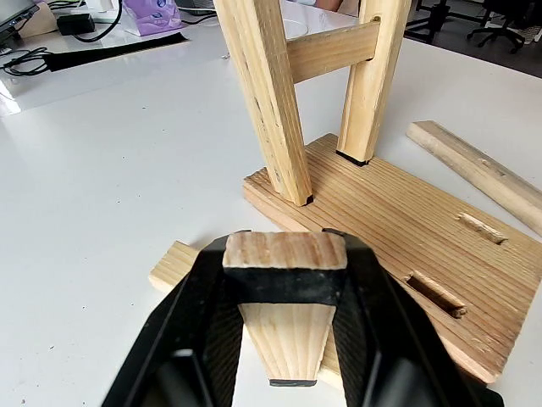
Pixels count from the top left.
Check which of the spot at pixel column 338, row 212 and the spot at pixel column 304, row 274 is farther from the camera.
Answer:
the spot at pixel column 338, row 212
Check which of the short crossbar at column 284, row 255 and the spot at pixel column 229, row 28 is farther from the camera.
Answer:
the spot at pixel column 229, row 28
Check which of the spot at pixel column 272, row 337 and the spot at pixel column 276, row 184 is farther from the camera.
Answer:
the spot at pixel column 276, row 184
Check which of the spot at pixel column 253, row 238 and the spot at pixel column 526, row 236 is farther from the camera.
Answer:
the spot at pixel column 526, row 236
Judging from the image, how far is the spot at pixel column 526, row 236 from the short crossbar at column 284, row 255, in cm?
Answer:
25.4 centimetres
